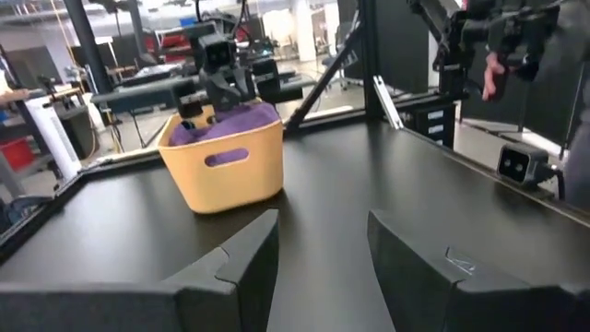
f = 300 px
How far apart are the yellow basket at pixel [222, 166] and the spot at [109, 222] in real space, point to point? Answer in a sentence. The real-world distance between the yellow basket at pixel [222, 166] and the spot at [109, 222] is approximately 24.0 centimeters.
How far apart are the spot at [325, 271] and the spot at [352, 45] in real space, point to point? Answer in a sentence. The real-world distance between the spot at [325, 271] and the spot at [352, 45] is approximately 58.0 centimeters.
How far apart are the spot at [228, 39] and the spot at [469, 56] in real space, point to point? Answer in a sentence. The real-world distance between the spot at [228, 39] and the spot at [469, 56] is approximately 65.9 centimeters.
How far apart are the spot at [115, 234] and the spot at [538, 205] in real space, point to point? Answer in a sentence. The real-world distance between the spot at [115, 234] and the spot at [538, 205] is approximately 58.7 centimeters.
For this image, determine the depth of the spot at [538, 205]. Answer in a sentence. The spot at [538, 205] has a depth from the camera of 36.0 centimeters.
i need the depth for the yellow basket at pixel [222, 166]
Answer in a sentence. The yellow basket at pixel [222, 166] has a depth from the camera of 42.3 centimeters.
